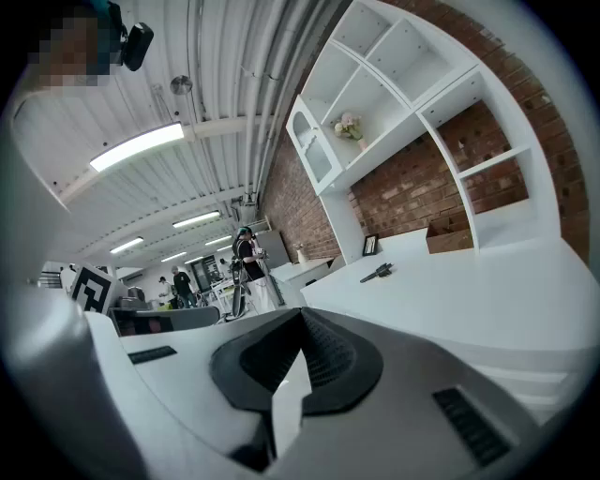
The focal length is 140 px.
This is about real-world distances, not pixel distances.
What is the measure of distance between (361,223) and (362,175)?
15.43 inches

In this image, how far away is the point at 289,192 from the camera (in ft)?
6.714

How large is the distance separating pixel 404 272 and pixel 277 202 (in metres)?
2.474

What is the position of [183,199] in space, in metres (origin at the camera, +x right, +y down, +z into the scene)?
(-2.718, -0.921, 2.626)

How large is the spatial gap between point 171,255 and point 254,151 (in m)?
4.282

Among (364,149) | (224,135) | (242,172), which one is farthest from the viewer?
(242,172)

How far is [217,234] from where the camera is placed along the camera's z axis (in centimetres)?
407.1

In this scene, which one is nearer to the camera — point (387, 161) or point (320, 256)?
point (387, 161)

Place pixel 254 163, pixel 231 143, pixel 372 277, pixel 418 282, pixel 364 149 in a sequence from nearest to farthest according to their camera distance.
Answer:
1. pixel 418 282
2. pixel 372 277
3. pixel 364 149
4. pixel 231 143
5. pixel 254 163

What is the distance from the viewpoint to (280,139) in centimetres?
174.1

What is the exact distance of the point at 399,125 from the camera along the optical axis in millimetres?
372

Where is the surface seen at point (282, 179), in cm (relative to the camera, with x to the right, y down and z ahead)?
(-30.1, -93.2, 209.6)

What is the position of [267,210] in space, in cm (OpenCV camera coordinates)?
(-84.2, -70.9, 337.9)

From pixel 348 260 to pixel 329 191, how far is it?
0.480 m

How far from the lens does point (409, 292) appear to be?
1.101ft

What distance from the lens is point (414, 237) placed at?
66.3cm

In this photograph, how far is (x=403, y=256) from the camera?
2.029 ft

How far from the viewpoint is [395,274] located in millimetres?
486

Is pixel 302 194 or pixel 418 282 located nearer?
pixel 418 282

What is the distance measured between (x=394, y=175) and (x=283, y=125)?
1593 millimetres

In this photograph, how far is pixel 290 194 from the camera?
2.048m

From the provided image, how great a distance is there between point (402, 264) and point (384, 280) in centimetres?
14.3

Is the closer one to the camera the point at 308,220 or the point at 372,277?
the point at 372,277
